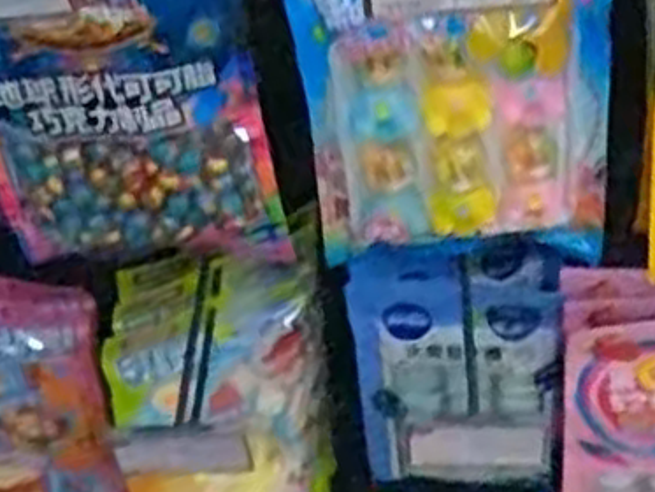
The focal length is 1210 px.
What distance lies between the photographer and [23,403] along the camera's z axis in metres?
0.854

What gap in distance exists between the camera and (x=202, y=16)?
617 millimetres

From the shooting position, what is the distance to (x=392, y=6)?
0.491 m

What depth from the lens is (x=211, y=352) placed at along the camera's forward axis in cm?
79.8

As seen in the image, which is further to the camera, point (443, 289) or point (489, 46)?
point (443, 289)

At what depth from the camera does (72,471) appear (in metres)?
0.909

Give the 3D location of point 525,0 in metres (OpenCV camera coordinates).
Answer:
(0.081, -0.100, 0.485)

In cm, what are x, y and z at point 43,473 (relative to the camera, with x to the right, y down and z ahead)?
(-21.0, 16.8, 90.6)

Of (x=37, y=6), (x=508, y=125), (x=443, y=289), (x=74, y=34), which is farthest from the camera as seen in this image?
(x=443, y=289)

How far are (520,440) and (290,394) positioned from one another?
23.6 cm

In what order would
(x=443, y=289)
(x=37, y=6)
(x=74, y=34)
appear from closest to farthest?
1. (x=37, y=6)
2. (x=74, y=34)
3. (x=443, y=289)

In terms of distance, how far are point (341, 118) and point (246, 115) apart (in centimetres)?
5.3

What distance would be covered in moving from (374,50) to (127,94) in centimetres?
13.2

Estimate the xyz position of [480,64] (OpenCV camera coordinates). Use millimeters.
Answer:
(82, -97, 639)

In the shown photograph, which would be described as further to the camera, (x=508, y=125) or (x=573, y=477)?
(x=573, y=477)

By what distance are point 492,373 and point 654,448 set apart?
121 mm

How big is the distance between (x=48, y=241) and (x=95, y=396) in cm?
18.8

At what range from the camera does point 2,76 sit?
63.3cm

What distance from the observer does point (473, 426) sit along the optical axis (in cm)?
66.8

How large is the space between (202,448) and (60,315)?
186 mm

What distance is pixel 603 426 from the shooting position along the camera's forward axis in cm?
80.8

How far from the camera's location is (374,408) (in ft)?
2.906
